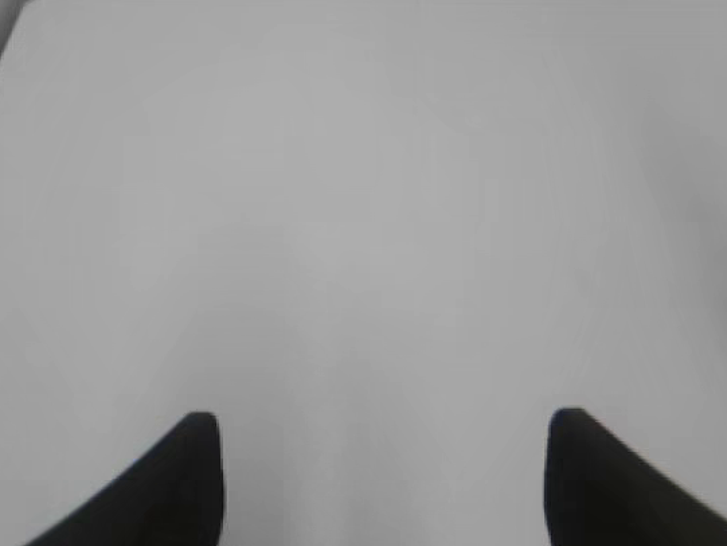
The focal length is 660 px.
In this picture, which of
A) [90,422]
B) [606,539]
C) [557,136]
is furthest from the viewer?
[557,136]

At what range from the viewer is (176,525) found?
0.10 meters

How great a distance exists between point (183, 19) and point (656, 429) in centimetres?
49.2

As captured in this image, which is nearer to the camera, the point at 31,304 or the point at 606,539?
the point at 606,539

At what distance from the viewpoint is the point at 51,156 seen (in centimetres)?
47.1

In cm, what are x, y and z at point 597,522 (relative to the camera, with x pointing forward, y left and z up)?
(9.7, -3.4, -3.6)

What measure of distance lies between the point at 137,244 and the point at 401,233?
16.6 centimetres

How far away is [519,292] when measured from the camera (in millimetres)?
388

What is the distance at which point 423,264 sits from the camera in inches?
15.87

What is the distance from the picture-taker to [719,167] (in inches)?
17.61

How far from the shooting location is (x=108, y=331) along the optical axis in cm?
37.6

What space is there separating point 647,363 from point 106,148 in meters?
0.38

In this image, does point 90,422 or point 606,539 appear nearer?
point 606,539

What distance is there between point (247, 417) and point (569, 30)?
1.381ft

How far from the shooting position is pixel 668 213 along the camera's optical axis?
1.388 ft

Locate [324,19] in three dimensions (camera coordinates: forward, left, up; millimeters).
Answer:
(575, 34, 220)

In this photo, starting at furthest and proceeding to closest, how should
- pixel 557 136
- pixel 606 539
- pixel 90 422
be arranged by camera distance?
pixel 557 136, pixel 90 422, pixel 606 539

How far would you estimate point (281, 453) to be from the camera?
33.0cm

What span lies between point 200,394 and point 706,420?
259 mm

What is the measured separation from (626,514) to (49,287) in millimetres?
382

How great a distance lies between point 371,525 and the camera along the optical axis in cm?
30.8

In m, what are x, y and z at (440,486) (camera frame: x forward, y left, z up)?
(0.318, -0.037, -0.102)
